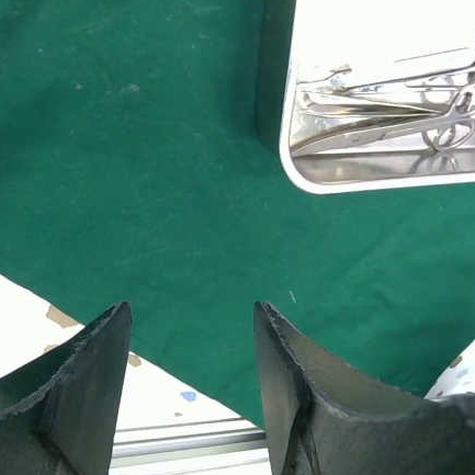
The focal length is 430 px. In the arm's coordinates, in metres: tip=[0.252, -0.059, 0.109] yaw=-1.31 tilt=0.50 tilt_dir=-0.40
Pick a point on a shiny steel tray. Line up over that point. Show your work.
Shiny steel tray: pixel (327, 21)
Going straight down, the gripper lands at: (141, 207)
Gap right in the picture ≈ 0.101 m
Gap up in the picture ≈ 0.092 m
Picture right, in the arm's axes = (cos(yaw), sin(yaw)) = (cos(-1.31), sin(-1.31)) = (0.258, -0.966)
Picture up, in the arm's axes = (-sin(yaw), cos(yaw)) = (0.966, 0.258)
Move = gap right × picture right + gap up × picture up = 0.101 × (0.258, -0.966) + 0.092 × (0.966, 0.258) = (0.115, -0.074) m
New position = tip + move = (0.252, -0.059) + (0.115, -0.074) = (0.367, -0.133) m
Length of the move = √(0.115² + (-0.074)²) = 0.137 m
Lined up already (within 0.02 m)? 0.137 ≥ 0.02, so no
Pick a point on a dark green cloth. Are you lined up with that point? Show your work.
Dark green cloth: pixel (57, 116)
Going straight down, the gripper lands at: (141, 207)
Gap right in the picture ≈ -0.036 m
Gap up in the picture ≈ 0.050 m
Picture right, in the arm's axes = (cos(yaw), sin(yaw)) = (cos(-1.31), sin(-1.31)) = (0.258, -0.966)
Picture up, in the arm's axes = (-sin(yaw), cos(yaw)) = (0.966, 0.258)
Move = gap right × picture right + gap up × picture up = -0.036 × (0.258, -0.966) + 0.050 × (0.966, 0.258) = (0.039, 0.048) m
New position = tip + move = (0.252, -0.059) + (0.039, 0.048) = (0.291, -0.011) m
Length of the move = √(0.039² + 0.048²) = 0.062 m
Lined up (within 0.02 m)? 0.062 ≥ 0.02, so no
